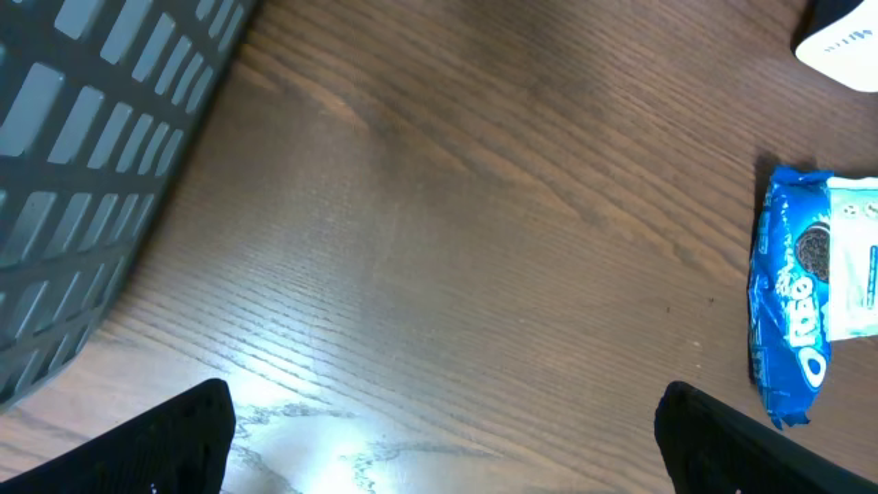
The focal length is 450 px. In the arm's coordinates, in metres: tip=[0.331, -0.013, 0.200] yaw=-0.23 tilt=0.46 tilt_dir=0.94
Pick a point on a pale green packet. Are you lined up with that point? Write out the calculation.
Pale green packet: at (852, 192)
Going straight down, the gripper lands at: (381, 288)
Gap right in the picture ≈ 0.362 m
Gap up in the picture ≈ 0.073 m
Picture right, in the arm's axes = (cos(yaw), sin(yaw)) = (cos(-0.23), sin(-0.23)) = (0.974, -0.228)
Picture up, in the arm's axes = (-sin(yaw), cos(yaw)) = (0.228, 0.974)
Move = gap right × picture right + gap up × picture up = 0.362 × (0.974, -0.228) + 0.073 × (0.228, 0.974) = (0.369, -0.011) m
Goal = tip + move = (0.331, -0.013) + (0.369, -0.011) = (0.700, -0.024) m
Distance to move = √(0.369² + (-0.011)²) = 0.369 m
Lined up (within 0.02 m)? 0.369 ≥ 0.02, so no
